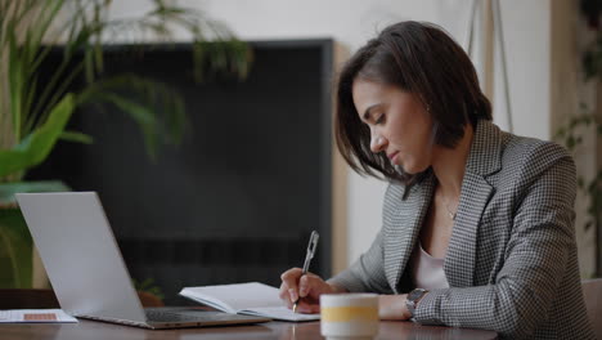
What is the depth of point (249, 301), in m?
2.11
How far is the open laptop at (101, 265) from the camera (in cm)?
190.5
